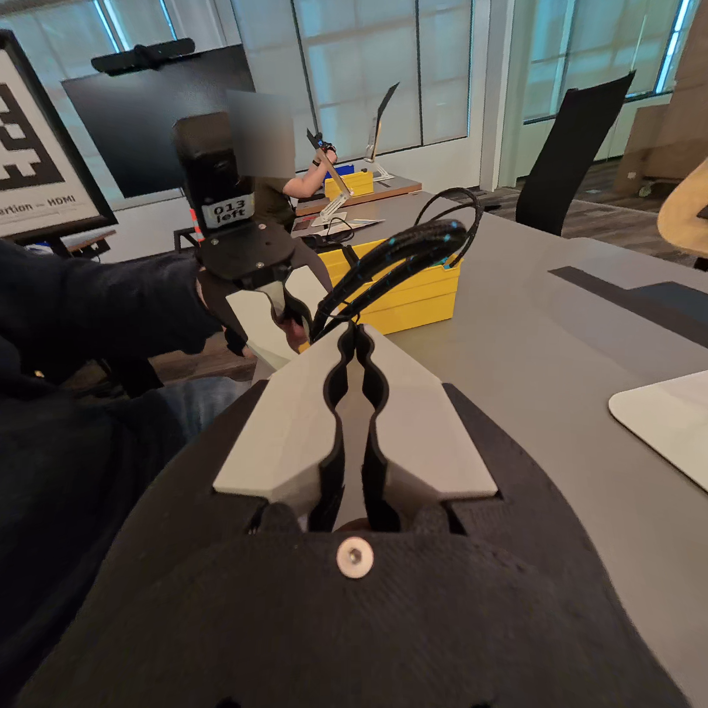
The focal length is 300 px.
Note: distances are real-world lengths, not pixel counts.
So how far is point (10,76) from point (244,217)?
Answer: 27.0 in
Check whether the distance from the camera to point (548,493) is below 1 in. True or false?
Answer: False.
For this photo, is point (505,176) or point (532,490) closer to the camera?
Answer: The nearer one is point (532,490).
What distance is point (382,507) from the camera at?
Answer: Around 10.4 in.
